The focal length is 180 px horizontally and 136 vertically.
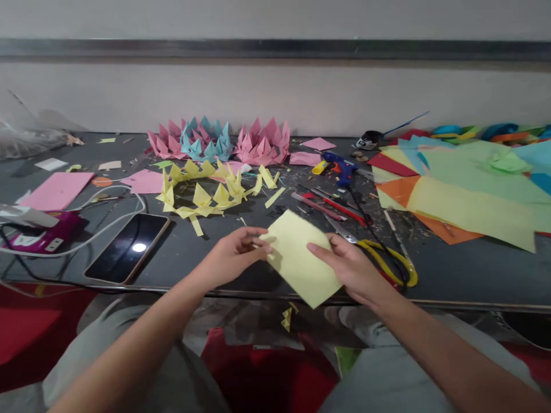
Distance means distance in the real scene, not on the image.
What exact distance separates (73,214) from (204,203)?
0.250 metres

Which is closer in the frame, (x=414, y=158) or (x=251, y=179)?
(x=251, y=179)

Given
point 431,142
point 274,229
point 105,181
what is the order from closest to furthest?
point 274,229 < point 105,181 < point 431,142

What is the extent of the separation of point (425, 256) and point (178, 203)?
49.5cm

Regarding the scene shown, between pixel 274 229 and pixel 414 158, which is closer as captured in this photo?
pixel 274 229

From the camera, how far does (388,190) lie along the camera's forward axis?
47.0cm

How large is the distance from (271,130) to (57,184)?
57.5 cm

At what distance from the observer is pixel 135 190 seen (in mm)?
372

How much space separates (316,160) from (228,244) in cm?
42.1

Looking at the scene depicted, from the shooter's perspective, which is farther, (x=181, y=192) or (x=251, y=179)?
(x=251, y=179)

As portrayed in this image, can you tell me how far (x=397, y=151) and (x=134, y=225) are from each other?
2.406 ft

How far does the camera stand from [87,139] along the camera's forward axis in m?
0.488

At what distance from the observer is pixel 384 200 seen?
1.456 ft

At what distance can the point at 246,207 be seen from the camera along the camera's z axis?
1.252 feet

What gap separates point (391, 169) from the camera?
53.2 centimetres

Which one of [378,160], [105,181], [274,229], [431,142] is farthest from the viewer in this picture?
[431,142]

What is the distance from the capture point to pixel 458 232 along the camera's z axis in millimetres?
405

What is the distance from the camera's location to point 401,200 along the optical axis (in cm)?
44.9

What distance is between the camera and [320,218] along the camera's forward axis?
0.382 metres

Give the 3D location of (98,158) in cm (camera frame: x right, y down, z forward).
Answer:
(-49.4, -17.9, 43.9)

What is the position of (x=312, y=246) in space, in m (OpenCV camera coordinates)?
(0.047, 0.072, 0.257)

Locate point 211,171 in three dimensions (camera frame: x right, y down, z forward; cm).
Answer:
(-15.5, -11.0, 41.3)

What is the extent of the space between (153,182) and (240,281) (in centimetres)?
36.3
